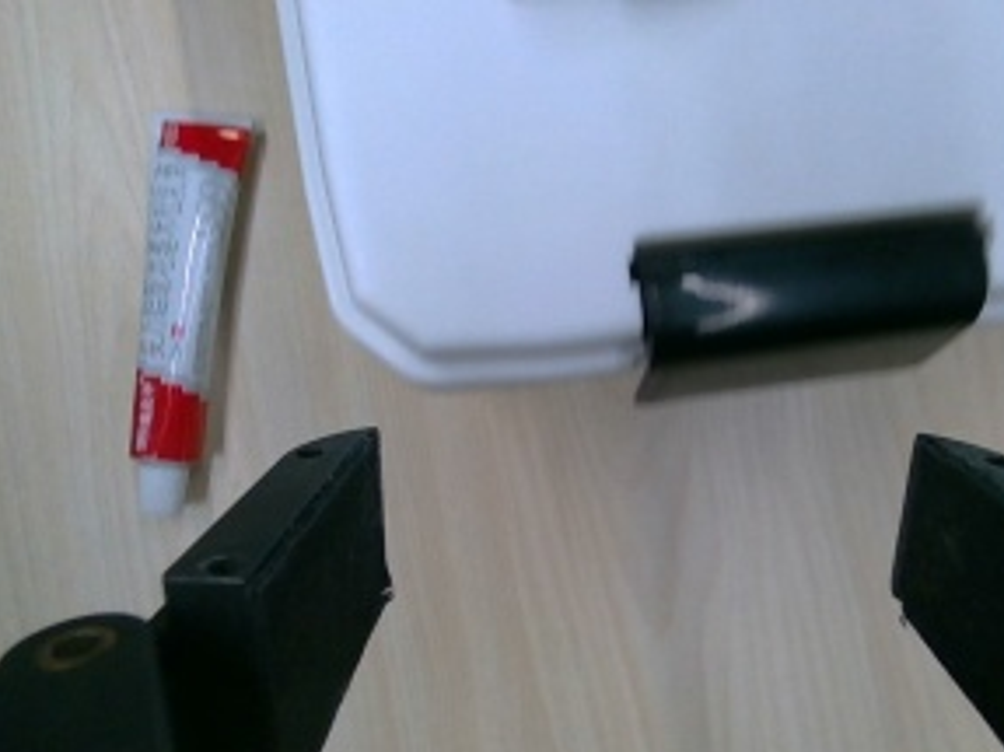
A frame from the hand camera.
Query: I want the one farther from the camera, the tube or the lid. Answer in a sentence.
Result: Given the tube and the lid, the farther one from the lens is the tube.
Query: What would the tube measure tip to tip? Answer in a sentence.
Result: From one end to the other, the tube is roughly 129 mm.
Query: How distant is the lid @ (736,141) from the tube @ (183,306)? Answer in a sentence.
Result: As the crow flies, the tube to the lid is 189 mm.
